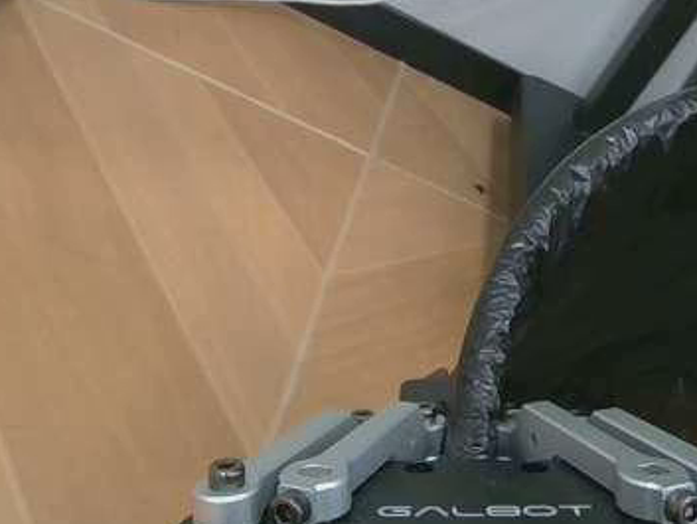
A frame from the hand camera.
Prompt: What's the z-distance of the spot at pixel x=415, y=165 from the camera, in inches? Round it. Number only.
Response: 34

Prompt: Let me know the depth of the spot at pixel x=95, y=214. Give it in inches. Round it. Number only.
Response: 25

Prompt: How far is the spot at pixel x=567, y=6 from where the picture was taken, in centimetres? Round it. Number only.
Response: 92

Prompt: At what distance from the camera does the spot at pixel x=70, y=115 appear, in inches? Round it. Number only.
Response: 28

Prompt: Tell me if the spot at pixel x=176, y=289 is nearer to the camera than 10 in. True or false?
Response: false

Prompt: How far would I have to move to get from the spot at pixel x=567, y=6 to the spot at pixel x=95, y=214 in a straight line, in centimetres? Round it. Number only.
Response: 61

